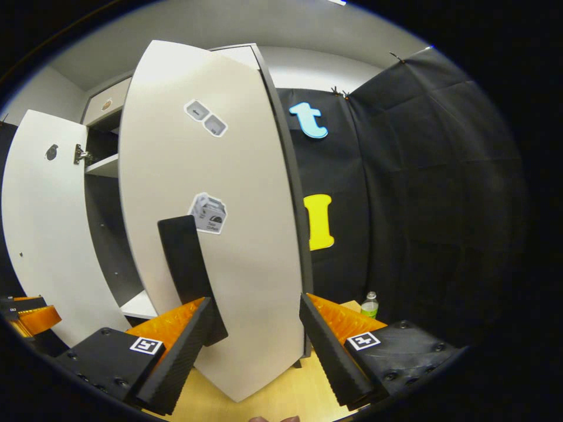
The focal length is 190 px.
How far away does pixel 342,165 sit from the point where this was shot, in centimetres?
101.3

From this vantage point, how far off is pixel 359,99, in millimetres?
908

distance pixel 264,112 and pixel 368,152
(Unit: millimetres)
899

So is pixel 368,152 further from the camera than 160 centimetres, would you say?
No

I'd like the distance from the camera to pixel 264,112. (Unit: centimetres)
29.5

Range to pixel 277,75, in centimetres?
94.3

